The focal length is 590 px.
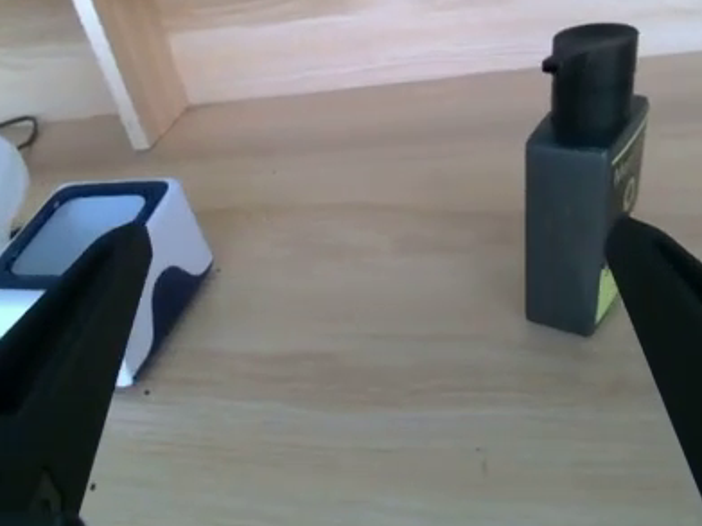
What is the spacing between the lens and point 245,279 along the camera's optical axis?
0.347 metres

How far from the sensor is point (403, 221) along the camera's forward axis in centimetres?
36.6

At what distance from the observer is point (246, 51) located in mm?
596

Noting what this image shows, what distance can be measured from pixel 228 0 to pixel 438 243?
36.2 cm

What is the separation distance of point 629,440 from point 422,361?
0.087 meters

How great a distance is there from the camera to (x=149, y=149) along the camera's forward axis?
561mm

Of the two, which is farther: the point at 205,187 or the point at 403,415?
the point at 205,187

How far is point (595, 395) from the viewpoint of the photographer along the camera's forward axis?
23.1cm

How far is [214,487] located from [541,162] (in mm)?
180

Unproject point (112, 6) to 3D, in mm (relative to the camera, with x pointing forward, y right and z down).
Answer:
(500, -206, -221)

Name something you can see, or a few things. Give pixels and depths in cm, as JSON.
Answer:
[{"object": "scanner", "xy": [90, 280], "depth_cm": 9.8}, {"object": "bottle", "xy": [584, 182], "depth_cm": 23.3}]

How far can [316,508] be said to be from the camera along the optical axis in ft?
0.674

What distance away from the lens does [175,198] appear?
0.329 meters

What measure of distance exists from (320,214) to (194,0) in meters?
0.307

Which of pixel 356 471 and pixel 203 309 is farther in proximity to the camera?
pixel 203 309

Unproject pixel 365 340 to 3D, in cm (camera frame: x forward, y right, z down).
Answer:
(28.0, 0.7, 3.7)

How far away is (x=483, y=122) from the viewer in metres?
0.460

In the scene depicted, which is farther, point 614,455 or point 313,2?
point 313,2
